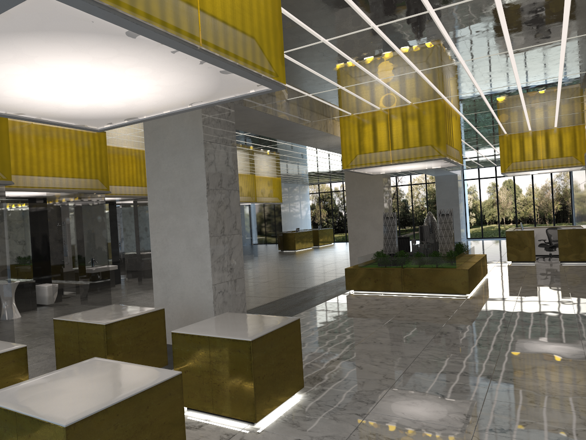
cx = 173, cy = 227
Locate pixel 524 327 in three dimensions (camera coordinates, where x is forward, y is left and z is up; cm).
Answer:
(1053, -754, -217)

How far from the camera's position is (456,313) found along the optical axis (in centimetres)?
1236

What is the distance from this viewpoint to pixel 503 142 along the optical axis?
2251 cm

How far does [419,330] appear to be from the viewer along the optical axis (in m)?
10.8

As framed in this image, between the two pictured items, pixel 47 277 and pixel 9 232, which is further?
pixel 47 277

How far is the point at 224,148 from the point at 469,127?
14.3m

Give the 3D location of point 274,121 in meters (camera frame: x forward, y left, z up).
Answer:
(13.53, -2.78, 2.94)

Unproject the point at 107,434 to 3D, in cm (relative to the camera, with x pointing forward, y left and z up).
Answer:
(414, 57, -175)

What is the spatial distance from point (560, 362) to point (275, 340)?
5255 millimetres

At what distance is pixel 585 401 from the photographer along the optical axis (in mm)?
6488

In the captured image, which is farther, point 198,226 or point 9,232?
point 9,232

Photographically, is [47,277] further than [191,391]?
Yes

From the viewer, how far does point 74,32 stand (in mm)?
3687

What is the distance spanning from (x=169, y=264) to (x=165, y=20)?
7.41m

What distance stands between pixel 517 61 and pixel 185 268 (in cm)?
885

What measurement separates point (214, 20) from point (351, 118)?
12935 millimetres

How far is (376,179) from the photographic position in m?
21.2

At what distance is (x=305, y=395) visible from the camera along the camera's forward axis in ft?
23.9

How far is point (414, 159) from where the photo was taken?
1492 cm

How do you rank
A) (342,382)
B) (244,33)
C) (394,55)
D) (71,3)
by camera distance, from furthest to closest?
(394,55) → (342,382) → (244,33) → (71,3)

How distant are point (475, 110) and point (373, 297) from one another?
727cm

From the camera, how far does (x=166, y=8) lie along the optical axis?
12.6ft

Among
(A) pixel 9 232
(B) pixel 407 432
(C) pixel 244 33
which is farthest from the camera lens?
(A) pixel 9 232
